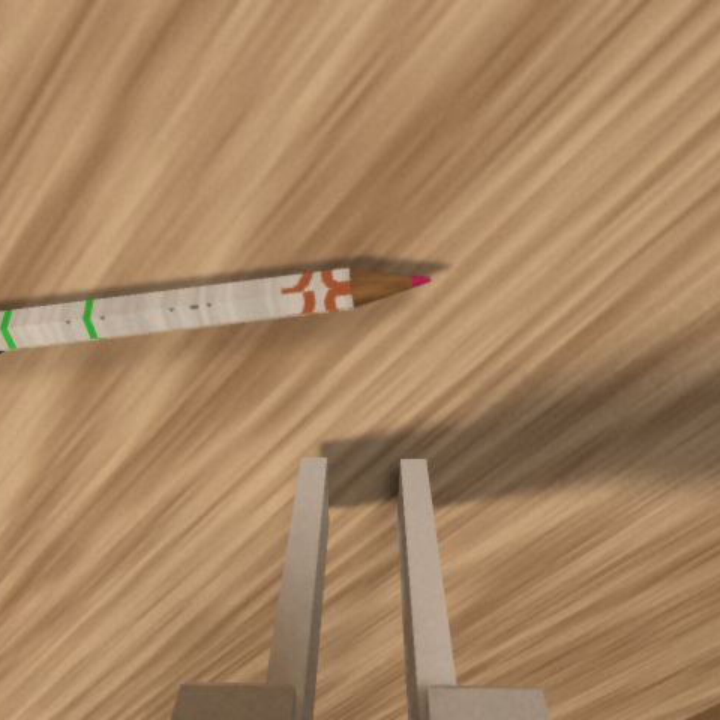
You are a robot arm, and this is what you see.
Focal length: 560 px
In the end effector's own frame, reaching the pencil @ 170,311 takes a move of 3.5 cm to the left, 4.7 cm up and 0.5 cm back.
